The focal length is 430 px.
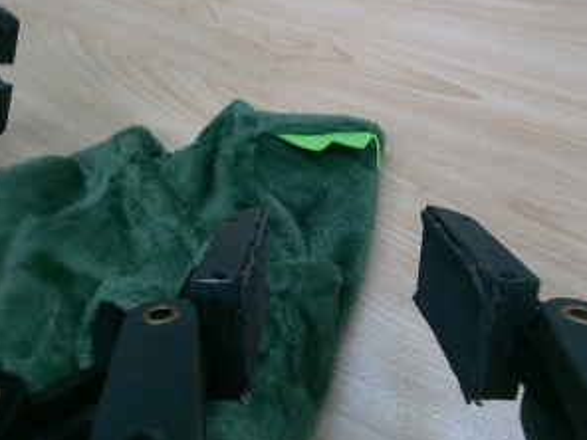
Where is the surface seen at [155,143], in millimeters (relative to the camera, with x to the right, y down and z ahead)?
(-66, -37, 209)

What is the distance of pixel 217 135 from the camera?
0.211 meters

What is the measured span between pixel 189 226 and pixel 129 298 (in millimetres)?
42

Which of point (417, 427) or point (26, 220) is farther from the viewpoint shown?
point (26, 220)

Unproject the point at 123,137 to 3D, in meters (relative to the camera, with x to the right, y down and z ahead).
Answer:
(-0.078, -0.038, 0.199)

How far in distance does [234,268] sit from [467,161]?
14.6cm

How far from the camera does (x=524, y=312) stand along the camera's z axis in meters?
0.071

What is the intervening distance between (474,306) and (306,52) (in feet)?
0.666

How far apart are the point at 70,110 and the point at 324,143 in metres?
0.164

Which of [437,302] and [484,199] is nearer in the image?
[437,302]

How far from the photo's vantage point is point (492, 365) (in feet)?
0.243

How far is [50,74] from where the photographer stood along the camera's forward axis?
273 millimetres

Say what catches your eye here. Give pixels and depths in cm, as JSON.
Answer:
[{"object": "bright green tag", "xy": [330, 141], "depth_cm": 17.7}]

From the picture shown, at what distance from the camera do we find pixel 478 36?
0.229m

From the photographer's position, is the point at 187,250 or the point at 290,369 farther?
the point at 187,250

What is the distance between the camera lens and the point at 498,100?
20.4cm

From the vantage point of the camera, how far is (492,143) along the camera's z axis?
19.1cm

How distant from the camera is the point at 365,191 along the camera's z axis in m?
0.170
